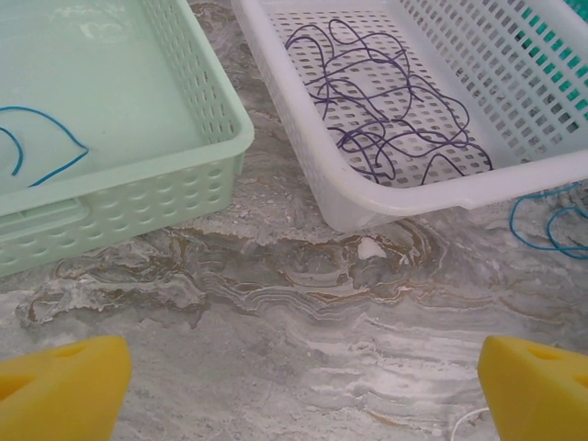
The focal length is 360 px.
Question: up or down, end-effector frame, gripper line to the mint basket located at (138, 188), how far
Report lengths in centimeters.
Answer: up 0.8

Question: State whether the mint basket located at (138, 188) appears left or right of the gripper.
Answer: left

Question: At what distance from the camera does the mint basket located at (138, 188) appear, in centimeters? Number only.
Answer: 18.2

